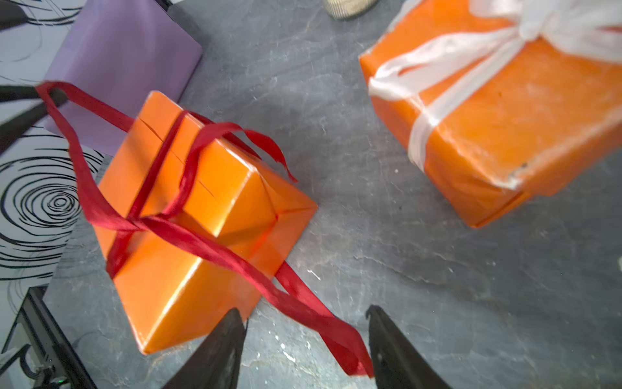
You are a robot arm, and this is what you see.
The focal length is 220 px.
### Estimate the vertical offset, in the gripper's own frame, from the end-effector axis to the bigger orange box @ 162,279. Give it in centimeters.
2.9 cm down

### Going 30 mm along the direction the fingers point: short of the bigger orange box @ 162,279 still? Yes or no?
yes

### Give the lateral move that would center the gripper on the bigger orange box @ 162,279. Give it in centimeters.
10.0 cm to the left

